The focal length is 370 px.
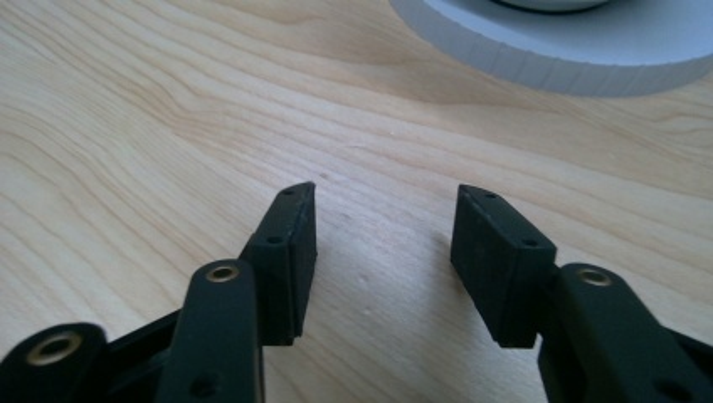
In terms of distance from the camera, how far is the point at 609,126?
0.444ft

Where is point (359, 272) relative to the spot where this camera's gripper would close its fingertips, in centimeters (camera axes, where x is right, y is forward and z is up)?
(-0.8, -0.6, -1.4)

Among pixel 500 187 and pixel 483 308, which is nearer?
pixel 483 308

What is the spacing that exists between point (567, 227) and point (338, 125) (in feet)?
0.275

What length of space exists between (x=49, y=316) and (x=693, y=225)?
0.634 feet

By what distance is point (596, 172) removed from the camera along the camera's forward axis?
0.410 feet

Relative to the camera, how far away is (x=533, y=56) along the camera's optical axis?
0.136m

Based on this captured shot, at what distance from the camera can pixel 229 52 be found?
15.4 cm

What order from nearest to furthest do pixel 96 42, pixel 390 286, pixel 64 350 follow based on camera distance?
pixel 64 350
pixel 390 286
pixel 96 42

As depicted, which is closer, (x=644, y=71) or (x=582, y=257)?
(x=582, y=257)

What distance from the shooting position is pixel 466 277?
0.327 ft

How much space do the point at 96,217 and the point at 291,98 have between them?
7.7cm

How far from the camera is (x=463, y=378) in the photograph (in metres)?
0.092

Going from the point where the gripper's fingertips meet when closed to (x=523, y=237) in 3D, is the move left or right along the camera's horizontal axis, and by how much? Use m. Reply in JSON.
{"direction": "right", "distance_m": 0.023}

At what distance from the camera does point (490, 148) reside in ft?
0.425

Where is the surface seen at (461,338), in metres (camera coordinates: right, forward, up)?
(0.028, 0.097, -0.037)

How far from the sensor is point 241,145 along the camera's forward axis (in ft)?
0.425

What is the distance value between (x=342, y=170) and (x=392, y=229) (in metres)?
0.027

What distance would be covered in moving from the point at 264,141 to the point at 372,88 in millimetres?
47

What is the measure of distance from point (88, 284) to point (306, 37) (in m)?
0.124

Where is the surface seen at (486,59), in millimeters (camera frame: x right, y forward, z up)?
(52, 145, 56)

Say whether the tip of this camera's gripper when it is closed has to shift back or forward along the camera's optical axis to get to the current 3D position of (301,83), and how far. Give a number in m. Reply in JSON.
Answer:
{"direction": "forward", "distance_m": 0.033}

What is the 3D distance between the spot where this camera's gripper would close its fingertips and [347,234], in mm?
12

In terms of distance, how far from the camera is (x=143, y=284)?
0.342 feet

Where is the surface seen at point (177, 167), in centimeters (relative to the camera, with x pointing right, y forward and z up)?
(-6.1, 12.5, 1.2)

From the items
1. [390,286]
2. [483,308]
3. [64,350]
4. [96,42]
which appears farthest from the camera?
[96,42]

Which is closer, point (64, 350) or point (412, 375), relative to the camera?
point (64, 350)
